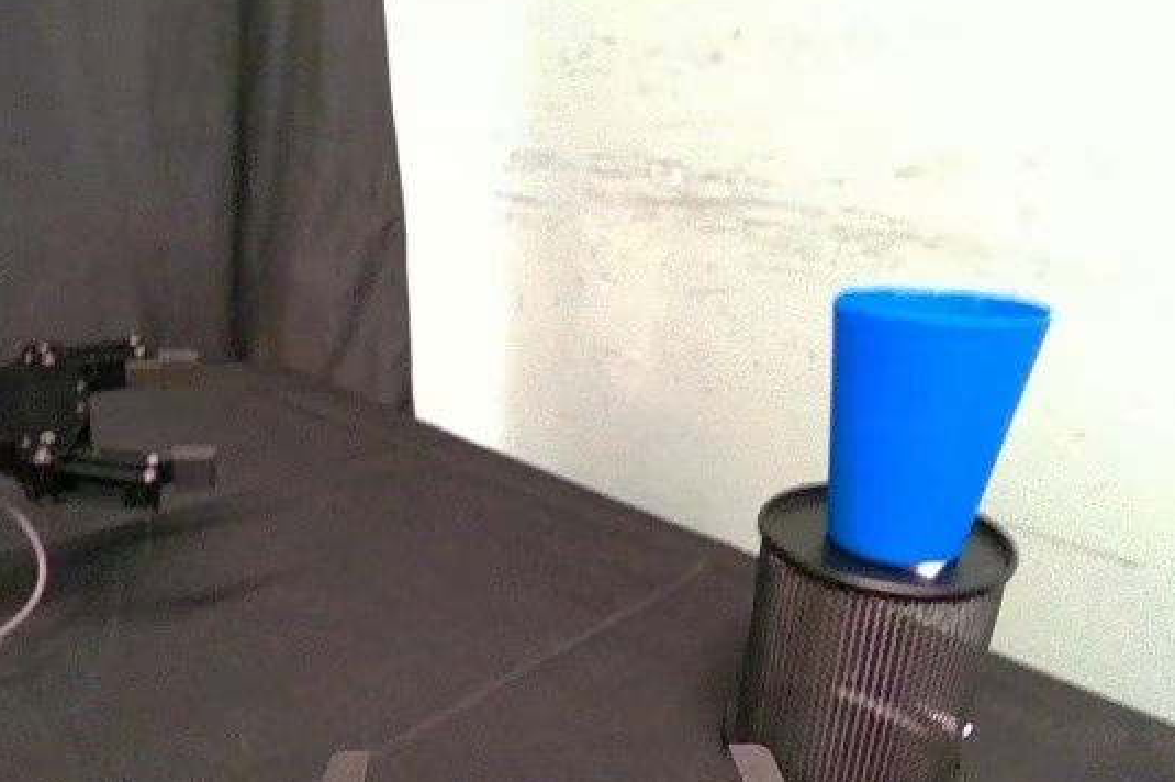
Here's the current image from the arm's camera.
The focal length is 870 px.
At its longest, the blue cup near [934, 365] measures roughly 0.09 m.
